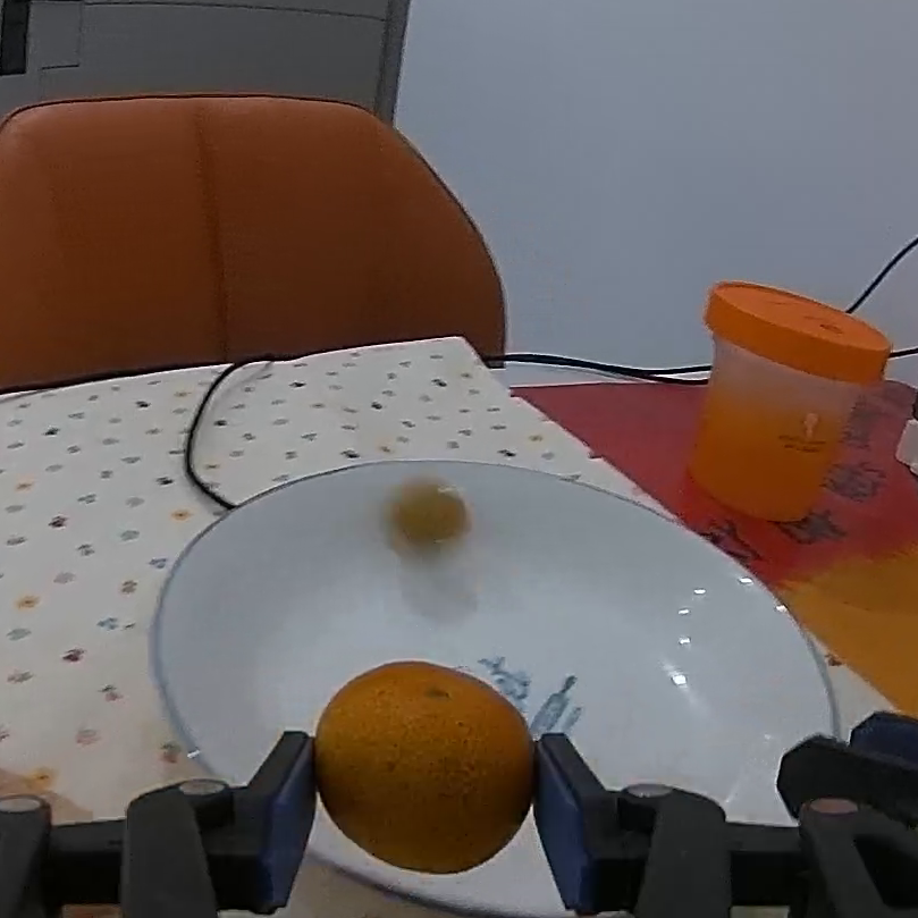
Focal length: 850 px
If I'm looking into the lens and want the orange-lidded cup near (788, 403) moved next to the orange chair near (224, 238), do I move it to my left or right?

right

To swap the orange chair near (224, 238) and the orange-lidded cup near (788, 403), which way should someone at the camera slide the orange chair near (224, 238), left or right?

right

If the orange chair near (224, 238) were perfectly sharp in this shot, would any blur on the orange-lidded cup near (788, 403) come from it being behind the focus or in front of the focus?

in front of the focus

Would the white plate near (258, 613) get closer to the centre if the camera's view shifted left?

yes

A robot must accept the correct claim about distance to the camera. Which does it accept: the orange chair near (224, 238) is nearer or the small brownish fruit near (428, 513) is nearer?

the small brownish fruit is nearer

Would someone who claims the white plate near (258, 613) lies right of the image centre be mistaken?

yes

